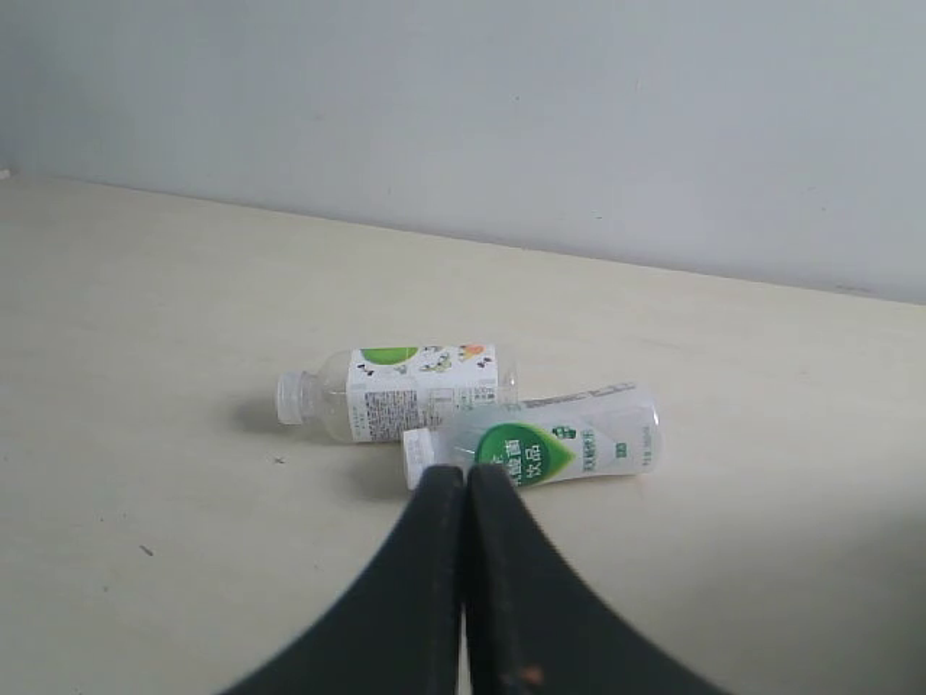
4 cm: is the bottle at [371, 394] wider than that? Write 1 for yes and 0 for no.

1

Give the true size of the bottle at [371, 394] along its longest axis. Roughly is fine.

about 18 cm

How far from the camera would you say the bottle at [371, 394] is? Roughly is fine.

about 52 cm

